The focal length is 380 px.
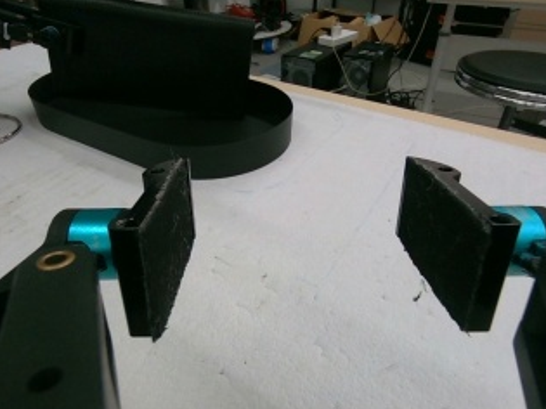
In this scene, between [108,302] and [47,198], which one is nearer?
[108,302]

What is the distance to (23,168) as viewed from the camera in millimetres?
316

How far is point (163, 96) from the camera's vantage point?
1.257 feet

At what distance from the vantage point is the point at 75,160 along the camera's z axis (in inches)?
12.87

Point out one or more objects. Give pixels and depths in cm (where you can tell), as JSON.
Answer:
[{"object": "tray", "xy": [160, 142]}, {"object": "slab", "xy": [149, 54], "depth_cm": 35.4}]

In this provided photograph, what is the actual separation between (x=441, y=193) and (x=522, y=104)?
94.2cm

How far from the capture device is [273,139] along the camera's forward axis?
0.311 meters

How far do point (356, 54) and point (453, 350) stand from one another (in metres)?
1.643

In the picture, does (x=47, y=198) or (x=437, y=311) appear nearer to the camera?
(x=437, y=311)

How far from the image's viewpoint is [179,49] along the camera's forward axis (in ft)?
1.145

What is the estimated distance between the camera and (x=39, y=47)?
63.2cm

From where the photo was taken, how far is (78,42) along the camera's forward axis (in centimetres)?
34.3

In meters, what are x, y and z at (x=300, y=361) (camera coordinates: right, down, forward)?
(0.013, 0.074, 0.178)

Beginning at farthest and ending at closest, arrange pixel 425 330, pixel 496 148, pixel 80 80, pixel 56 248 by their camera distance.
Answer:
1. pixel 80 80
2. pixel 496 148
3. pixel 425 330
4. pixel 56 248

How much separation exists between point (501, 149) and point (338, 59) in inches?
56.34

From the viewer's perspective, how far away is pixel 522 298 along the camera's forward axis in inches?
8.19

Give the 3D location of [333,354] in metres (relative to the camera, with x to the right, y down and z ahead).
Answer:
(0.029, 0.072, 0.181)

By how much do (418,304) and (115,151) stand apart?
0.875 ft
